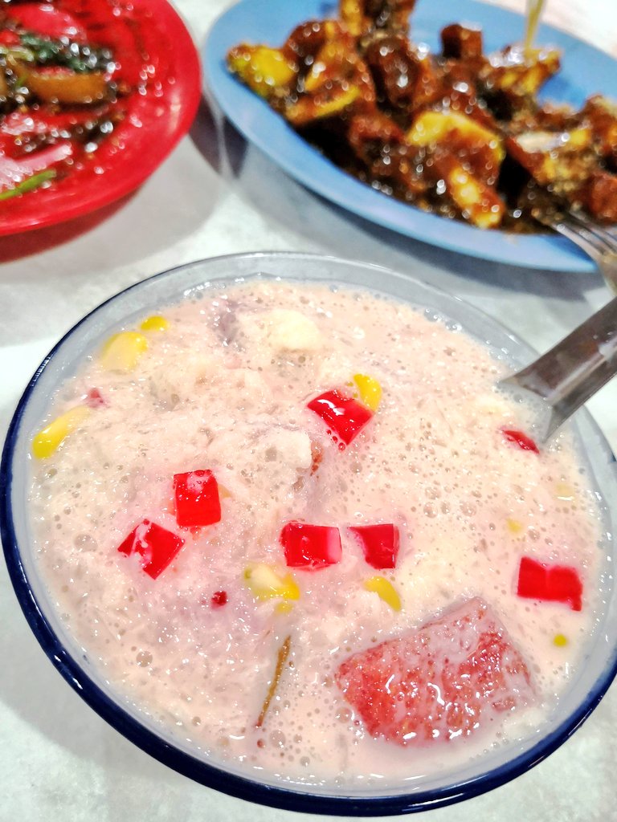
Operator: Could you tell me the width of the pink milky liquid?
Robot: 122 mm.
